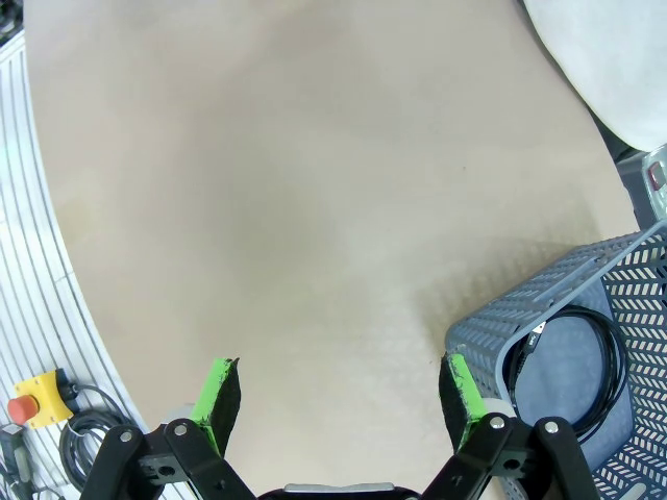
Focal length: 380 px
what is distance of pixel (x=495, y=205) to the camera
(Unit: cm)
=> 34.5 cm
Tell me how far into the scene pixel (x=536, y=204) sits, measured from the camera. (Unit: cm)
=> 34.8 cm
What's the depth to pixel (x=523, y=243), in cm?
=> 34.5 cm
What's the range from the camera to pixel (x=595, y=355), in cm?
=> 34.4 cm
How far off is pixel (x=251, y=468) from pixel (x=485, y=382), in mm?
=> 233 mm
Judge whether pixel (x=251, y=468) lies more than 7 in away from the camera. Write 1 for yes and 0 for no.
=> 1
